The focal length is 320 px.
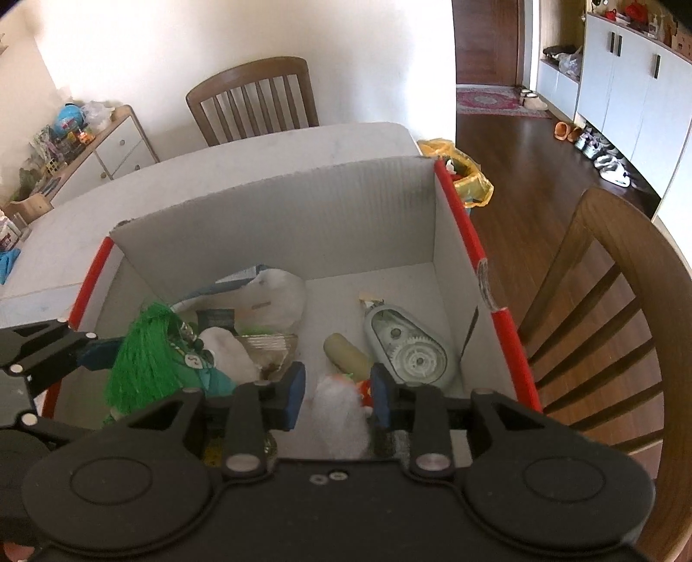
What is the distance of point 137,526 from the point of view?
0.109 feet

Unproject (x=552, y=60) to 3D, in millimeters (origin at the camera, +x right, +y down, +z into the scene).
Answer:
(1644, -1817, 1565)

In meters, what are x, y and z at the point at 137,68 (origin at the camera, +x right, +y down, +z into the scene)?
(-0.782, -0.880, 0.824)

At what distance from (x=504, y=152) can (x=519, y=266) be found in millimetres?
906

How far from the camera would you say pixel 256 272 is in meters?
0.217

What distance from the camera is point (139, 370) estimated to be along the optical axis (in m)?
0.135

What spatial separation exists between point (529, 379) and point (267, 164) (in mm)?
431

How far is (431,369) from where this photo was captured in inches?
8.11

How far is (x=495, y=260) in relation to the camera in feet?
3.837

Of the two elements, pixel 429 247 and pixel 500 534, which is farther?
pixel 429 247

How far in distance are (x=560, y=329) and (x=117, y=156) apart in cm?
142.3

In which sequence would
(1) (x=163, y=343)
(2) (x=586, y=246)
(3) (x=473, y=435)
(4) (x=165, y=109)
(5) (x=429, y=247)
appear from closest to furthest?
(3) (x=473, y=435) → (1) (x=163, y=343) → (5) (x=429, y=247) → (2) (x=586, y=246) → (4) (x=165, y=109)

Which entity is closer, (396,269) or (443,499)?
(443,499)

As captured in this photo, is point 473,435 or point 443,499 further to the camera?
point 473,435

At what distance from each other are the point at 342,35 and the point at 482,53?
6.366ft

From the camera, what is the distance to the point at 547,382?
0.452 meters

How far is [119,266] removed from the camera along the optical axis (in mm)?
232

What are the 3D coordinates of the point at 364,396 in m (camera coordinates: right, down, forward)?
(0.015, 0.061, 0.187)

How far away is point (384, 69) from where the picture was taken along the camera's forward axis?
92.6 centimetres

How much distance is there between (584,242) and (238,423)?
1.452 feet

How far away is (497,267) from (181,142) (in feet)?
4.600

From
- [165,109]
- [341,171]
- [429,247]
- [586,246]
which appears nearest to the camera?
[341,171]

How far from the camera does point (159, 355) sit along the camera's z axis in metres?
0.143
